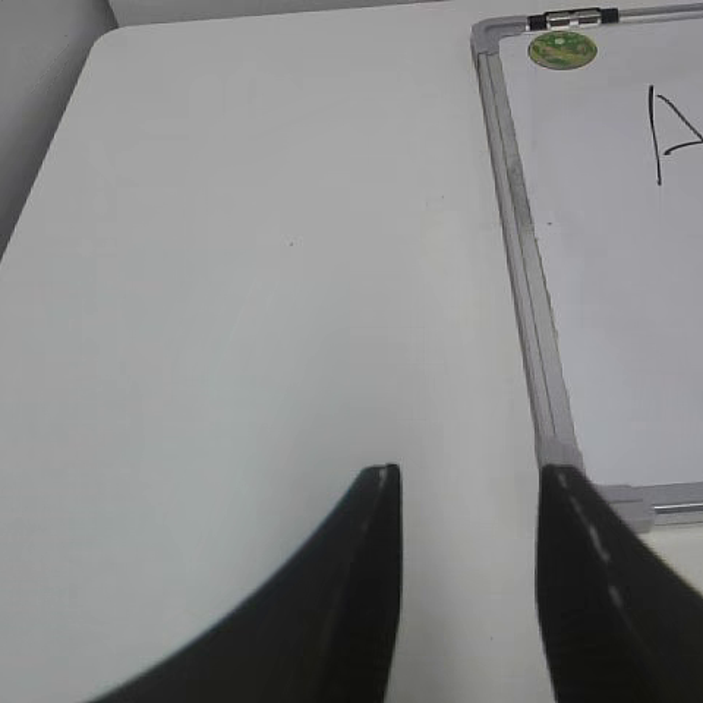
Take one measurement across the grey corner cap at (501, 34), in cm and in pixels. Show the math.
True size: about 4.3 cm
Edge pixels: (472, 38), (523, 32)
Size in the image = sqrt((523 - 472)^2 + (38 - 32)^2) = 51 px
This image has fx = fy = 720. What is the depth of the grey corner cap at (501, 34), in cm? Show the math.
Distance from the camera = focal length * true size / size in the image = 720 * 4.3 / 51 = 60.7 cm
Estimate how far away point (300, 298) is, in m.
0.442
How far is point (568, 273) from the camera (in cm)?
43.8
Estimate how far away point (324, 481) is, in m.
0.368
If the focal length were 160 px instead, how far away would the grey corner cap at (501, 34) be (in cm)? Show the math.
Distance from the camera = focal length * true size / size in the image = 160 * 4.3 / 51 = 13.5 cm
